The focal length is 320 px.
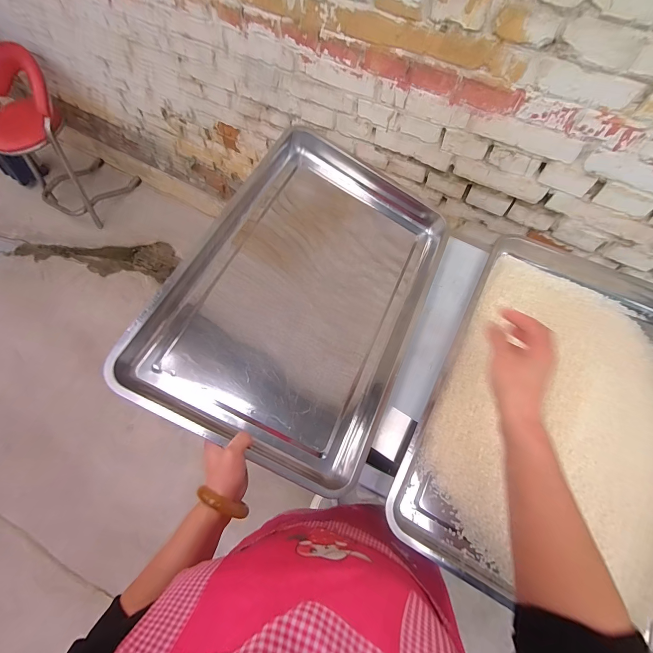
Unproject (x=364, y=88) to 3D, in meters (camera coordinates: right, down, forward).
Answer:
(0.102, -0.637, 0.851)

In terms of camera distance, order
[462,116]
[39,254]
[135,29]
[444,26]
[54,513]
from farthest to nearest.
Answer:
[39,254] > [54,513] > [135,29] > [462,116] > [444,26]

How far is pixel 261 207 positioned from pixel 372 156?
56.7cm

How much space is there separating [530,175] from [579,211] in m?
0.155

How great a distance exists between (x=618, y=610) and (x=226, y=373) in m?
0.504

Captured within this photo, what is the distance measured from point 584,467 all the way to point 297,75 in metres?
1.143

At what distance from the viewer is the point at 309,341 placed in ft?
1.886

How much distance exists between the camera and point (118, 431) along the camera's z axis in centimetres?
152.3

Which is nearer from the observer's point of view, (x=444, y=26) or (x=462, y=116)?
(x=444, y=26)

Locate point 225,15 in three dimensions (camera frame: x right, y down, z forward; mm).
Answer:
(-288, -884, 895)

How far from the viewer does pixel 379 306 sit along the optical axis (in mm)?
625

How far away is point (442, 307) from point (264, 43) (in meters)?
0.902

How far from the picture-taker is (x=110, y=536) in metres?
1.415

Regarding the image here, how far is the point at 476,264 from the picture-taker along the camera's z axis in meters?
0.687

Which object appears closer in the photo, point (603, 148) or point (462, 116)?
point (603, 148)

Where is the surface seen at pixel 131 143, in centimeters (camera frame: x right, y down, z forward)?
(-111.8, -104.9, 181.4)

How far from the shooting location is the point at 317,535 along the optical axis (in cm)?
40.4

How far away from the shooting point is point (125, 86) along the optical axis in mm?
1392

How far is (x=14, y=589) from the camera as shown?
131.1 centimetres

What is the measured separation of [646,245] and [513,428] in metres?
0.805

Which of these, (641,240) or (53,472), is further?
(53,472)

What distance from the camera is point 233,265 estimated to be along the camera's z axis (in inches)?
22.40

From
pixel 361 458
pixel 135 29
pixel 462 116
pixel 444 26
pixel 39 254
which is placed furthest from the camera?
pixel 39 254
